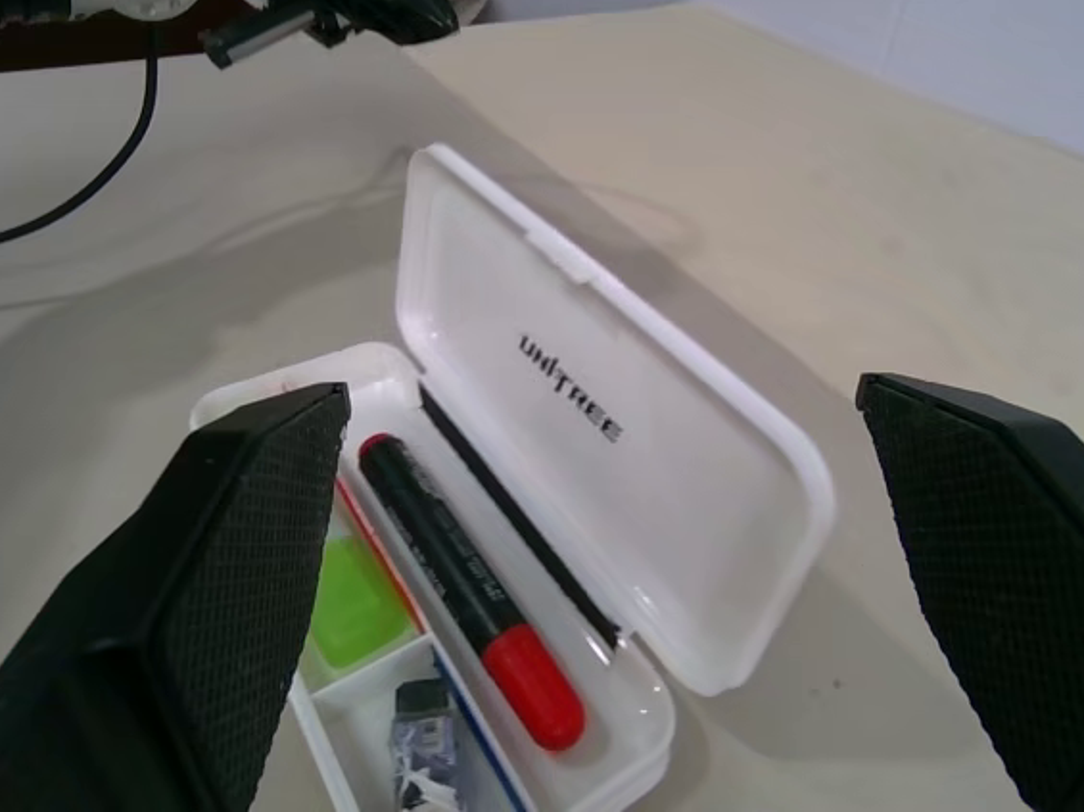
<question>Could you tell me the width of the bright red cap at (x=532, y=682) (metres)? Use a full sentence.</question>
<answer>Width-wise, the bright red cap at (x=532, y=682) comes in at 0.017 m.</answer>
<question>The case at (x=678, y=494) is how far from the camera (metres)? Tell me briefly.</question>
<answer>The depth of the case at (x=678, y=494) is 0.226 m.</answer>
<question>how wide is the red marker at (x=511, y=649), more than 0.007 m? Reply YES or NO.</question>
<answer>YES</answer>
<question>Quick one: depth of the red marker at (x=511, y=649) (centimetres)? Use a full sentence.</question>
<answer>The distance between the lens and the red marker at (x=511, y=649) is 23.1 cm.</answer>
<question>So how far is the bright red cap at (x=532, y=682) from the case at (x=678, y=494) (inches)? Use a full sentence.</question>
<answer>The real-world distance between the bright red cap at (x=532, y=682) and the case at (x=678, y=494) is approximately 2.8 in.</answer>
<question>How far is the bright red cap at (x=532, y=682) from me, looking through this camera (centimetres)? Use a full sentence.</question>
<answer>The bright red cap at (x=532, y=682) sits 22.5 cm from the camera.</answer>
